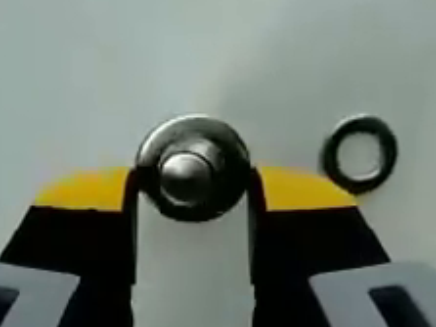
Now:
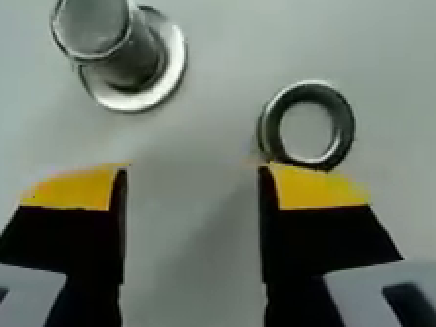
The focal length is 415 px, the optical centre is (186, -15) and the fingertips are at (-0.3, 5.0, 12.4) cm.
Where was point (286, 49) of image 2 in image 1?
[318, 93]
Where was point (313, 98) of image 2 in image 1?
[357, 128]
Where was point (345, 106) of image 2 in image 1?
[386, 129]
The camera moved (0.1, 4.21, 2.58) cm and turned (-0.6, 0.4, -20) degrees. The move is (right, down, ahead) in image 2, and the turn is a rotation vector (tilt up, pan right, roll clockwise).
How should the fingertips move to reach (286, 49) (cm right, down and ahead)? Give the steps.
Same point in image 1: (318, 93)
Lens distortion: too large to triangulate
Depth: about 14.8 cm
Right of the camera: about 3.7 cm
Down from the camera: about 2.4 cm
From the fingertips = (right, down, depth) - fingertips = (3.7, 2.4, 14.8) - (-0.3, 5.0, 12.4) = (4.0, -2.6, 2.4) cm
Would the fingertips close on that exact spot? no
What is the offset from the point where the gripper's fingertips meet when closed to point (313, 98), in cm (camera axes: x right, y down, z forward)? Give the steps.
Same point in image 1: (357, 128)
Lens distortion: too large to triangulate
Depth: about 14.2 cm
Right of the camera: about 4.6 cm
Down from the camera: about 4.1 cm
From the fingertips = (right, down, depth) - fingertips = (4.6, 4.1, 14.2) - (-0.3, 5.0, 12.4) = (4.9, -0.9, 1.8) cm
Would the fingertips close on that exact spot? no
